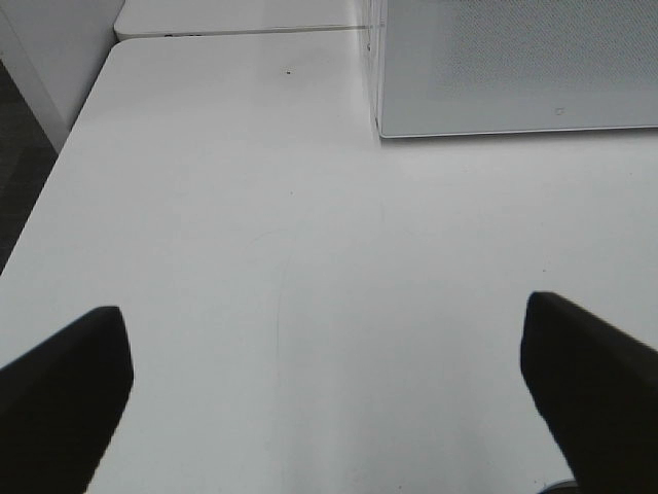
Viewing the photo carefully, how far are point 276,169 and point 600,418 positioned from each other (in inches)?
18.17

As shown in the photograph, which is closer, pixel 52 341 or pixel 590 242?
pixel 52 341

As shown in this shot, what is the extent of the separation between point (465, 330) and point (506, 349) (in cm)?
3.2

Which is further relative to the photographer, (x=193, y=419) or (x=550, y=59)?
(x=550, y=59)

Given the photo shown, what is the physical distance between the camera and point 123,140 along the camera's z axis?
0.575 m

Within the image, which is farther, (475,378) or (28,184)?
(28,184)

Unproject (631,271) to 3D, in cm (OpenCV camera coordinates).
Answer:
(25.5, 3.9, 43.0)

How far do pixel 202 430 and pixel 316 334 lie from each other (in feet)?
0.352

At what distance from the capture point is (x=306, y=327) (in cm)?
40.8

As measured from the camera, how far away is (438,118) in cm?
51.7

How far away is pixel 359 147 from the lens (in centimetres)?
54.9

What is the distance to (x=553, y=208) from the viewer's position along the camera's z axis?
479 millimetres

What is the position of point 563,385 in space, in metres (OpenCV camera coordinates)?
(0.048, 0.033, 0.105)

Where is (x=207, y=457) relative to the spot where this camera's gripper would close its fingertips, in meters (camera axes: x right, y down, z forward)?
(-0.081, 0.126, 0.227)

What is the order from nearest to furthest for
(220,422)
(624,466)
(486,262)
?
(624,466), (220,422), (486,262)

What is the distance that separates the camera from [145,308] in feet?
1.401

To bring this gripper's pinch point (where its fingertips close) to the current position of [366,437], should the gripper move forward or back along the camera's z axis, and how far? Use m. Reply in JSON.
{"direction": "forward", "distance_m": 0.230}

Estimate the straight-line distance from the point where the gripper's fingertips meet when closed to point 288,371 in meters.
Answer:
0.278

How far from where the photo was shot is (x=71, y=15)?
0.614 metres

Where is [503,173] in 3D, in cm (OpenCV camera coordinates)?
(17.7, -5.1, 51.2)

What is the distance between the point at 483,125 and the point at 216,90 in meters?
0.323

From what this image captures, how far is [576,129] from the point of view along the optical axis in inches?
21.01

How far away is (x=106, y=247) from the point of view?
1.550 ft

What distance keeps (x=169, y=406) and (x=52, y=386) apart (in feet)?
1.005

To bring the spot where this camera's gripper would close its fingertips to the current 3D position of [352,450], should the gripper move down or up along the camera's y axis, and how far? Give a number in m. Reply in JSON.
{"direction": "down", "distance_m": 0.121}

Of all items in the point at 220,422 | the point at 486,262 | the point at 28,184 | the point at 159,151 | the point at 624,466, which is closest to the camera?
the point at 624,466

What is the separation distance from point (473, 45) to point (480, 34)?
0.012 metres
